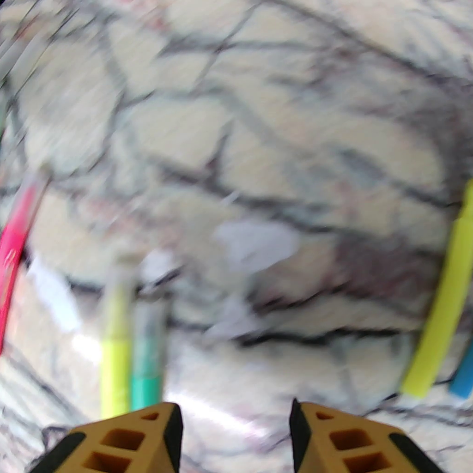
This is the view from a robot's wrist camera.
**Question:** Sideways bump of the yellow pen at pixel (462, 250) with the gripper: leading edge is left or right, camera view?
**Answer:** right

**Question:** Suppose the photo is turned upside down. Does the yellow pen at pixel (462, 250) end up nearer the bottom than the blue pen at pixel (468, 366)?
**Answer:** yes

